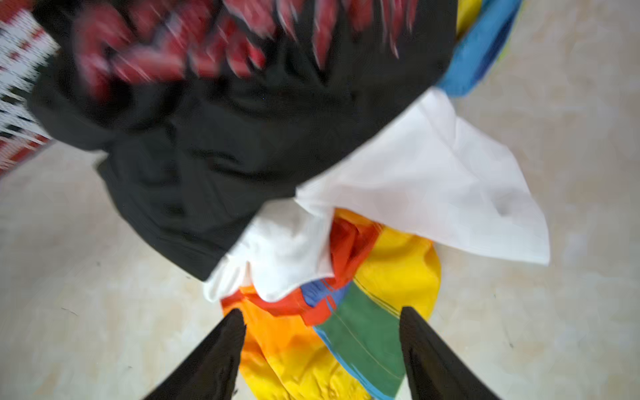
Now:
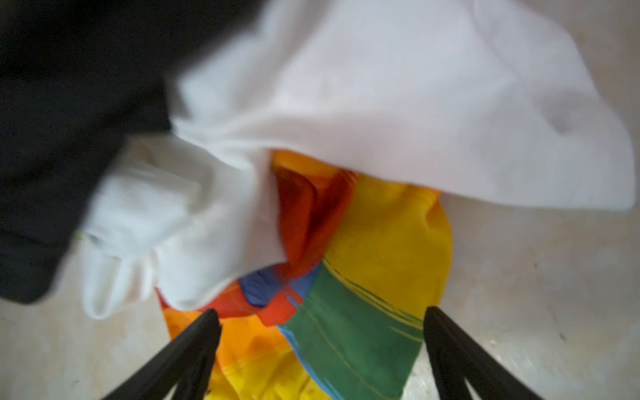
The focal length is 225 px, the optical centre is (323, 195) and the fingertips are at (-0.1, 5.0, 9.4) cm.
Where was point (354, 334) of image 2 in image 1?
[373, 331]
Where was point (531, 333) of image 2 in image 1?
[491, 342]
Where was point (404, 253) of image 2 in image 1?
[409, 278]
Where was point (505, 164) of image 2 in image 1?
[472, 229]
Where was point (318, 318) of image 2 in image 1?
[346, 321]
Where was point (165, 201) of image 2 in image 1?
[281, 231]
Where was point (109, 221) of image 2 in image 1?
[251, 240]
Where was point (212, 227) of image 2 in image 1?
[296, 248]
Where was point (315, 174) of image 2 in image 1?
[359, 224]
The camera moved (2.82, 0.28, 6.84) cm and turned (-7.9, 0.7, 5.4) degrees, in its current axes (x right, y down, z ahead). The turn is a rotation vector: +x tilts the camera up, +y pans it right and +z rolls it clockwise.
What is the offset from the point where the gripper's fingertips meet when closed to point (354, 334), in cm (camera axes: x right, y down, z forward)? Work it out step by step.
In image 1: (373, 331)
Lens distortion: small, but non-square pixels can throw off triangulation
Depth ≈ 11.4 cm
Right of the camera ≈ 1.6 cm
Down from the camera ≈ 6.6 cm
Offset = (right, down, depth) − fingertips = (1.6, 6.6, 11.4) − (-0.1, 5.0, 9.4) = (1.7, 1.6, 2.0) cm
If I closed now, would that point be between the fingertips? no
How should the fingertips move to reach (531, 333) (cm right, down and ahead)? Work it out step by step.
In image 1: (491, 342)
Lens distortion: small, but non-square pixels can throw off triangulation
Depth ≈ 10.8 cm
Right of the camera ≈ 10.1 cm
Down from the camera ≈ 6.2 cm
Offset = (right, down, depth) − fingertips = (10.1, 6.2, 10.8) − (-0.1, 5.0, 9.4) = (10.2, 1.2, 1.4) cm
If I closed now, would that point be between the fingertips? no
